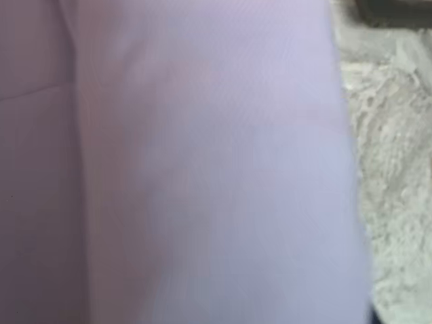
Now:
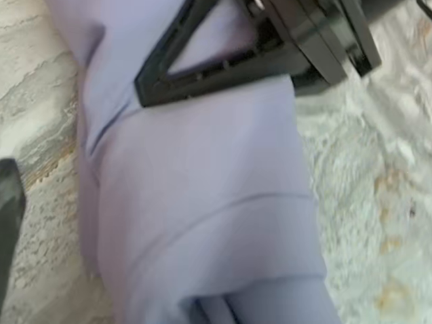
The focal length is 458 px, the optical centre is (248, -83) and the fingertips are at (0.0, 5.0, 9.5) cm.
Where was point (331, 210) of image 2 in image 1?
[379, 194]
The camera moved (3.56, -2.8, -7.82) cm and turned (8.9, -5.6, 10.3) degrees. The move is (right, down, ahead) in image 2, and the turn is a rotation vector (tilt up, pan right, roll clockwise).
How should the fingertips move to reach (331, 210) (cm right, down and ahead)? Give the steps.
Match in image 1: (379, 194)
Lens distortion: small
Without the rotation = (379, 194) rotated by (-8.9, 5.6, -10.3) degrees = (510, 278)
Parallax in x = 510 - 331 = 179 px
Pixels from centre = 510 - 248 = 262 px
Depth = (focal length * move right - pixels from centre * move ahead) / parallax = (458 * 3.56 - 262 * (-7.82)) / 179 = (1630.48 - (-2048.84)) / 179 = 3679.32 / 179 = 20.6 cm
Right of the camera ≈ 3.7 cm
Down from the camera ≈ 12.4 cm
From the fingertips = (right, down, depth) - fingertips = (3.7, 12.4, 20.6) - (0.0, 5.0, 9.5) = (3.7, 7.4, 11.1) cm
Between the fingers? no
